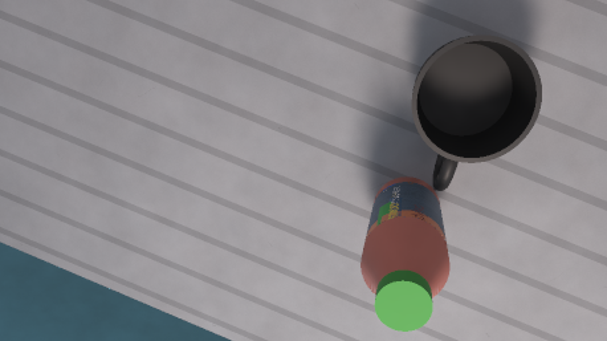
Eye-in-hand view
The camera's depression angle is 71 deg.
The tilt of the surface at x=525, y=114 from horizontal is 88 deg.
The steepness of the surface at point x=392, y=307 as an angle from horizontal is 0 deg.
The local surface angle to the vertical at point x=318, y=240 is 90 deg.
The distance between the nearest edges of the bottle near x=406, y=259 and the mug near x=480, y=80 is 0.3 inches.
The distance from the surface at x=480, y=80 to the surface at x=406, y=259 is 6.5 inches.
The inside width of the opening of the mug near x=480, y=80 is 2.8 inches.
